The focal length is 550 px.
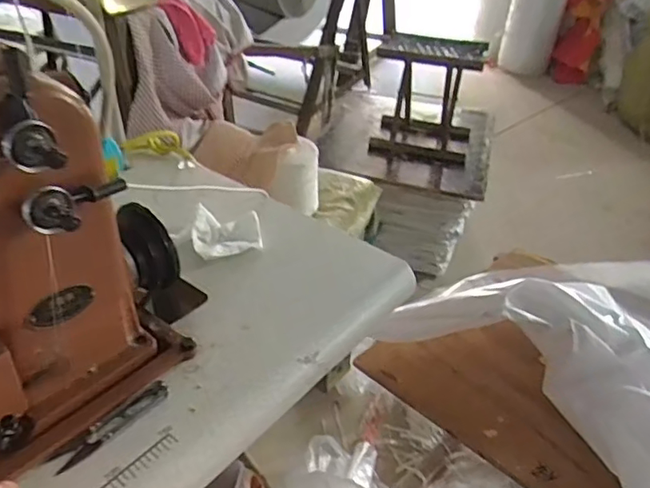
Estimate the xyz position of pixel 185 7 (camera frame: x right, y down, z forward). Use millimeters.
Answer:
(-304, -514, 1192)

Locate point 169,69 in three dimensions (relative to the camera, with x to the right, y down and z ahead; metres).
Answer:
(-0.327, -0.368, 1.154)

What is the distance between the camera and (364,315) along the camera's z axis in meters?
0.594

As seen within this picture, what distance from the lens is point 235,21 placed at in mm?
1347

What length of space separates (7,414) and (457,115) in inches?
93.96

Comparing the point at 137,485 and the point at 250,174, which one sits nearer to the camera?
the point at 137,485

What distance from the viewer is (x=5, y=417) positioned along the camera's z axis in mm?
414

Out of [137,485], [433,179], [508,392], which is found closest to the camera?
[137,485]

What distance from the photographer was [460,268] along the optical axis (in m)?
1.917

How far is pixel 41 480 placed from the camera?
407 mm

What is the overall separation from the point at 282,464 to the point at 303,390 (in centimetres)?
79.3

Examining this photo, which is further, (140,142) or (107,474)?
(140,142)

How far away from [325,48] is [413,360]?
1.842 metres

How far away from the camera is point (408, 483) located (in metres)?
1.168

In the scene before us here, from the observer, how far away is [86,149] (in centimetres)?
40.3

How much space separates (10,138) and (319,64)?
2225mm

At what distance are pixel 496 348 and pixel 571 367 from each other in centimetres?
12.1

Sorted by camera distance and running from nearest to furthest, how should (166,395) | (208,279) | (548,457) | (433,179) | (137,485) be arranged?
(137,485) → (166,395) → (208,279) → (548,457) → (433,179)

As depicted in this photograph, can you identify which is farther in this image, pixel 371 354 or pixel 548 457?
pixel 371 354

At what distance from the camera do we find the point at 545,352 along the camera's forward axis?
762 millimetres

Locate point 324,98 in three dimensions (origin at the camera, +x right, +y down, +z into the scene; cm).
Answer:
(-0.4, -66.5, 249.9)

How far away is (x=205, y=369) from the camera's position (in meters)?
0.507

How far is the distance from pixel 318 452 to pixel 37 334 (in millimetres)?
717
